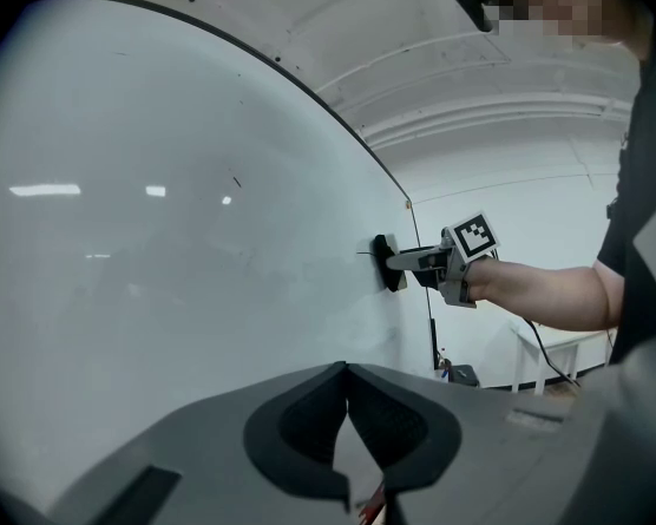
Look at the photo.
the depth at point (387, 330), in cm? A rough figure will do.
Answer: 33 centimetres
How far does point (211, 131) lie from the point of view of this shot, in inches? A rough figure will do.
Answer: 5 inches
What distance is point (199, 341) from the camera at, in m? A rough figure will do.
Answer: 0.10 metres
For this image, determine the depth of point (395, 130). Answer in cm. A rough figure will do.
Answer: 156 centimetres
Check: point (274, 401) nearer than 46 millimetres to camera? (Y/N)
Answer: N
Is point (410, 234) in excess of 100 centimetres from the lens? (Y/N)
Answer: N
